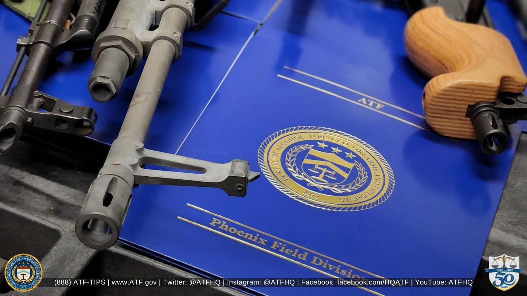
Q: How long is the laurel wreath emblem located at (319, 186) please? Report lengths in meters. Just the number.
A: 0.050
Q: What is the true 3D distance from the shield emblem located at (325, 167) to the laurel wreath emblem located at (319, 186)? Report lengths in meters. Just the number.
A: 0.016
Q: How long is the atf logo badge located at (325, 168) at its longest point? Report lengths in meters. Just the number.
A: 0.088
